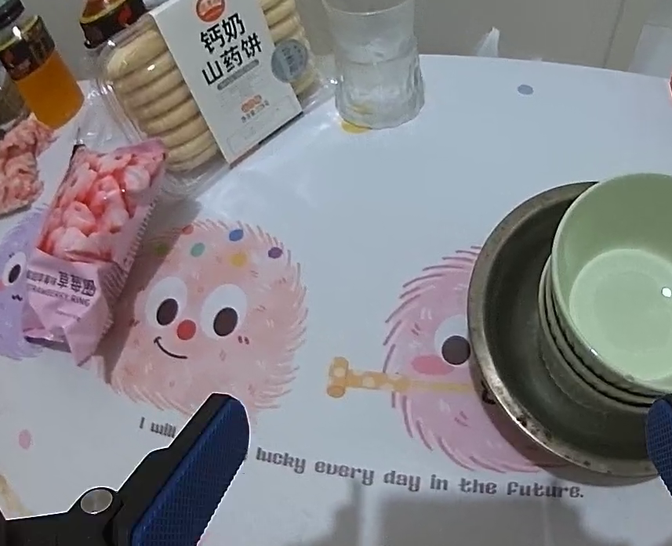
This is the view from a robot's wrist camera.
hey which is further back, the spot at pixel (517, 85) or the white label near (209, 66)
spot at pixel (517, 85)
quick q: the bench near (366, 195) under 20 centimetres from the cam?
no
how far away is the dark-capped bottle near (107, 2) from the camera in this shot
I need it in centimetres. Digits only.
35.8
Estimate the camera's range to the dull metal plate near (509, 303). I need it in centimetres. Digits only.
26.1
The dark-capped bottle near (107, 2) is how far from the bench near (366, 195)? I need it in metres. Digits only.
0.305
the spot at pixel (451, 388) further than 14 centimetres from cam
yes
